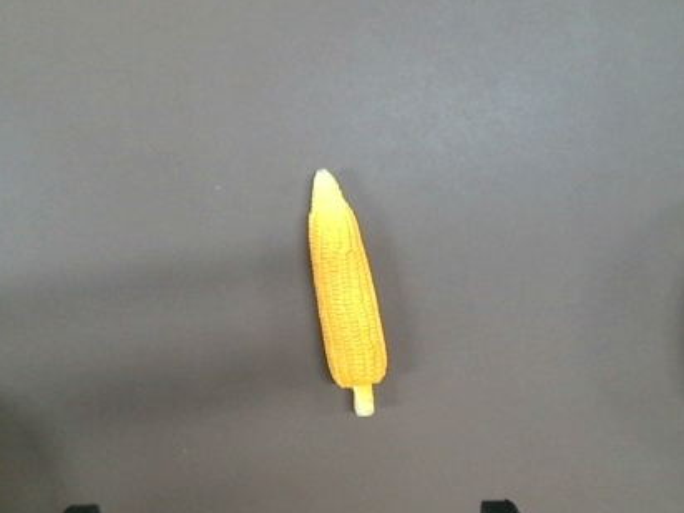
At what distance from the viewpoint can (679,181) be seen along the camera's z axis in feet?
1.77

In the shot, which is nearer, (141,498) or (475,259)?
(475,259)

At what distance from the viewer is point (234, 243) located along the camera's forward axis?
0.55m

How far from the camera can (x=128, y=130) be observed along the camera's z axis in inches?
21.34

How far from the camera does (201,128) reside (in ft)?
1.77

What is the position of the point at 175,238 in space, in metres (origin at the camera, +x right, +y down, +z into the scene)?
(-0.144, -0.016, 0.555)

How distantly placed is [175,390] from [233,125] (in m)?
0.24

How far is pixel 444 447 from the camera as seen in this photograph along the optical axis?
57.7 centimetres

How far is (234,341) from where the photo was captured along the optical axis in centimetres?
56.7

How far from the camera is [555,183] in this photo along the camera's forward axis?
1.774 ft

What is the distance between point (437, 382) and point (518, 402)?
75 mm

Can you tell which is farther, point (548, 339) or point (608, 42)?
point (548, 339)

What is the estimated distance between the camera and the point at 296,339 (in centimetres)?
56.6

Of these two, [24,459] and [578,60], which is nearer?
[578,60]

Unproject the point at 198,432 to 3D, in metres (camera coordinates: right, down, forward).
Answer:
(-0.131, 0.161, 0.579)

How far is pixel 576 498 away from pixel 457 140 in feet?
1.13

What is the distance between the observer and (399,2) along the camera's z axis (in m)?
0.52

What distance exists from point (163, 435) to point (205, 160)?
0.828ft

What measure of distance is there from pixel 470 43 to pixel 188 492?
46.7cm

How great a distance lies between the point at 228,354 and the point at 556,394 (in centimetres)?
29.4

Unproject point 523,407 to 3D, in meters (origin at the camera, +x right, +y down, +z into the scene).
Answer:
(0.162, 0.135, 0.570)
